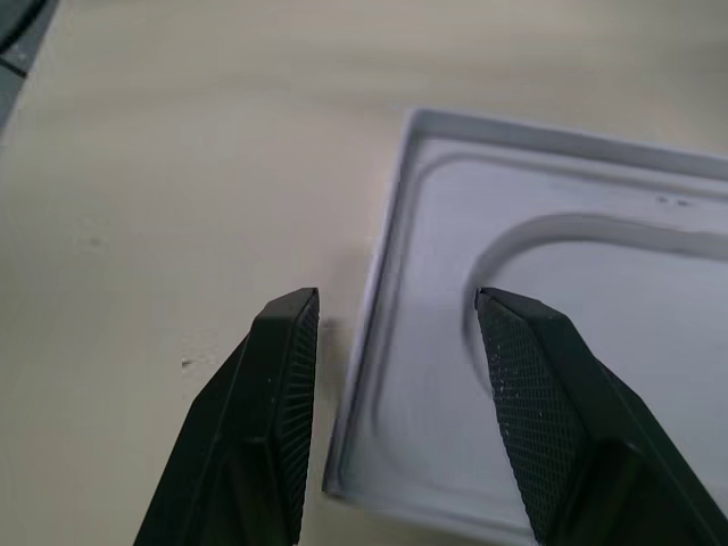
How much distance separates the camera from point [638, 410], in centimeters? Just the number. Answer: 6.2
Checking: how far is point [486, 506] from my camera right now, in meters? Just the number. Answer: 0.086
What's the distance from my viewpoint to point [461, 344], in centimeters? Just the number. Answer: 10.2
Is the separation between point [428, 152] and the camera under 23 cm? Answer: yes
